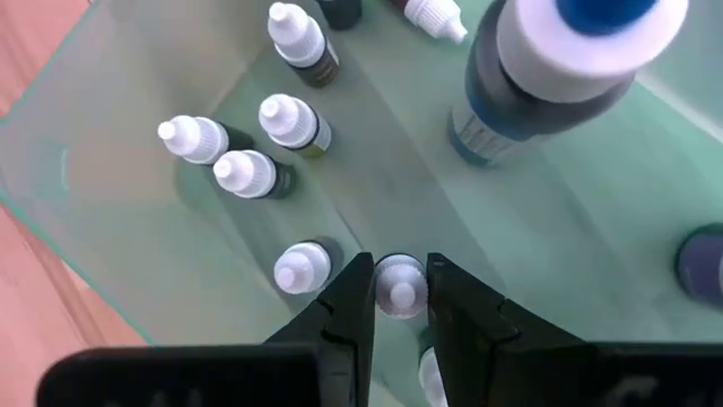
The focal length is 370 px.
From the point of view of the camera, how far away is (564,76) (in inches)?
2.51

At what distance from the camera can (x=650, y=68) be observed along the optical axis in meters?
0.145

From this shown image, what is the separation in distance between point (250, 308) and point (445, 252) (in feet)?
0.300

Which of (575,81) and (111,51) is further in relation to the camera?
(111,51)

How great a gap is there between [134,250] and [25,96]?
0.099 m

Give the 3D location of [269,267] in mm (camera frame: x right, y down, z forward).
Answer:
(-45, 28, 167)

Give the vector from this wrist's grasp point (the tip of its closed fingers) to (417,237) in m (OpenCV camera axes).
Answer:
(0.010, -0.005, 0.048)

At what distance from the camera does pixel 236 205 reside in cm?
16.9

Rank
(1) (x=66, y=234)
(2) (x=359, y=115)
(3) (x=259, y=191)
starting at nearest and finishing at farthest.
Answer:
1. (3) (x=259, y=191)
2. (2) (x=359, y=115)
3. (1) (x=66, y=234)

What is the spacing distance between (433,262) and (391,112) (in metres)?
0.084

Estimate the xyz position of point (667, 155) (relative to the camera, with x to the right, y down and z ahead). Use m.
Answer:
(0.118, -0.020, 0.144)

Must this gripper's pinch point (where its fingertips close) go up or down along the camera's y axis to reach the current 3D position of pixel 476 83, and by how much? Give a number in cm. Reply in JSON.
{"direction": "up", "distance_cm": 4.8}

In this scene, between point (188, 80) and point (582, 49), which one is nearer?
point (582, 49)

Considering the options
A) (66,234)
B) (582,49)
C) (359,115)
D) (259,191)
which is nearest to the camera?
(582,49)

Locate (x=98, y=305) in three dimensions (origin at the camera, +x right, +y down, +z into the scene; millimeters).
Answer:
(-132, 49, 179)

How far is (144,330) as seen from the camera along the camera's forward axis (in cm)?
17.5

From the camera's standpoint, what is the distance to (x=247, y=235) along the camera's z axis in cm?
16.8

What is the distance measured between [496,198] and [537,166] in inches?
0.82

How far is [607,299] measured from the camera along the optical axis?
0.147 meters

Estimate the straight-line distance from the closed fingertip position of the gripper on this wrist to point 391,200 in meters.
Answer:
0.054

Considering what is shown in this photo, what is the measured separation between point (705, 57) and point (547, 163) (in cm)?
7.1

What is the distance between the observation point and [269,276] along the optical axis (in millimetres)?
167

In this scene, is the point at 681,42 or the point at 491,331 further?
the point at 681,42

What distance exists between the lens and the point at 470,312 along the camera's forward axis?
0.069 m

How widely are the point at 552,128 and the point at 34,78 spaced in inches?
9.37

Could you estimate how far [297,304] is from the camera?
165 millimetres

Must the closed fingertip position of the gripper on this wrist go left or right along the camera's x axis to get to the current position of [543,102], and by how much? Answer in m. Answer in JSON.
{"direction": "right", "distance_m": 0.026}
